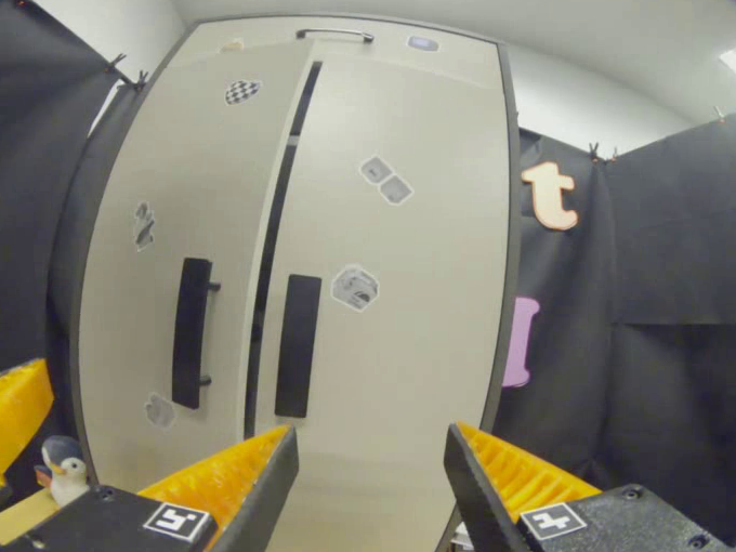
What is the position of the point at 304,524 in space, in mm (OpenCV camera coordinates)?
(-64, 279, 256)

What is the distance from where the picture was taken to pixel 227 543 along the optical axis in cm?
5.5

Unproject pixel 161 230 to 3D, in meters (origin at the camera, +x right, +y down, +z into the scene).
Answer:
(-0.188, -0.051, 0.274)

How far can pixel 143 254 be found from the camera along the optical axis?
0.894ft

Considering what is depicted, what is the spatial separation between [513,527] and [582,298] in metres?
1.071

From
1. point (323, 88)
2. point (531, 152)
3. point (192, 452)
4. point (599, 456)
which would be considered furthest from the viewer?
point (531, 152)

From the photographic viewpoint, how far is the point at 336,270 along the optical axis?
0.292m

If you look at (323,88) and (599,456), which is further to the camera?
(599,456)

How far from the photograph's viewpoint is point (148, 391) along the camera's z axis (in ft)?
0.843

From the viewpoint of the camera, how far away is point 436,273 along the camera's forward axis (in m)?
0.305

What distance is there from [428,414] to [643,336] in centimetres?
95.2

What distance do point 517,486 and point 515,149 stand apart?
36.0 centimetres

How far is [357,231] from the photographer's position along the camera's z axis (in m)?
0.299

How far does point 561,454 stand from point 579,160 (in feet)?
3.776

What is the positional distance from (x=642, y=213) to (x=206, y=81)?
3.990 feet

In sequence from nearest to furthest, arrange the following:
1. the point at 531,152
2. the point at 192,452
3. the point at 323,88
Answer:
1. the point at 192,452
2. the point at 323,88
3. the point at 531,152

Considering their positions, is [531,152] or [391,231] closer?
[391,231]

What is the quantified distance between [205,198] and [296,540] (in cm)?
39.5

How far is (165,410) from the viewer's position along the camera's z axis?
25.4 centimetres

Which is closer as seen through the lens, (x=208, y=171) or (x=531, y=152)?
(x=208, y=171)

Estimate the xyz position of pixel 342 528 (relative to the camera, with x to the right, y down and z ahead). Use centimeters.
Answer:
(-2.6, 28.8, 26.0)

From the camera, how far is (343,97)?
0.314 meters

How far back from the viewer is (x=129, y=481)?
0.239m
